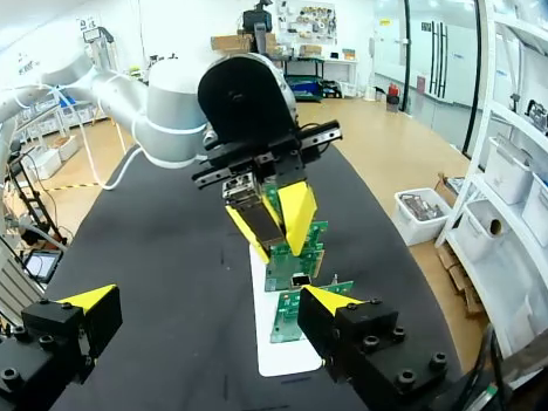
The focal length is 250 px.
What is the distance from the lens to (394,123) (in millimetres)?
3114

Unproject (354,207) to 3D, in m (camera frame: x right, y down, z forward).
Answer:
(0.171, 0.005, 0.506)

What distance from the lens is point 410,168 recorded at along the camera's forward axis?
216.7 centimetres

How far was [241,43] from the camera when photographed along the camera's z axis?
3.076 m

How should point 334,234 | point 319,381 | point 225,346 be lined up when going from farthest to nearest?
point 334,234
point 225,346
point 319,381

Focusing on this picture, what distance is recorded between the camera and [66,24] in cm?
216.6

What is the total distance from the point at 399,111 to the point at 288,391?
4.428 m

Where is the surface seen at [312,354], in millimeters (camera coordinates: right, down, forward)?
(57, 185, 270)

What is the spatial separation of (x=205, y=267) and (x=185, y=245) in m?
0.066

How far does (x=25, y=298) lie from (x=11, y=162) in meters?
0.968

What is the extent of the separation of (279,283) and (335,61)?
449.4cm

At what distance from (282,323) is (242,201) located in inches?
6.54

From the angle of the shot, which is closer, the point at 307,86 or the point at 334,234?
the point at 334,234

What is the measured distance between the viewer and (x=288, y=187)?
0.509ft

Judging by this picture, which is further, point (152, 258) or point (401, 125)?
point (401, 125)

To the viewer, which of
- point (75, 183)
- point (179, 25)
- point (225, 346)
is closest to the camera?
point (225, 346)

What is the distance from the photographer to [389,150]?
2436 mm

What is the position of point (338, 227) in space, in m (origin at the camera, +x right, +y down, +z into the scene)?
(0.125, 0.042, 0.461)

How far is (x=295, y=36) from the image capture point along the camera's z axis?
3.491 metres

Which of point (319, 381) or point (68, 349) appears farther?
point (319, 381)

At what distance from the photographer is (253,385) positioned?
0.237 meters

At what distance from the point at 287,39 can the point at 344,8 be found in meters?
1.327

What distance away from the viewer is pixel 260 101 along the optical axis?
18.9cm
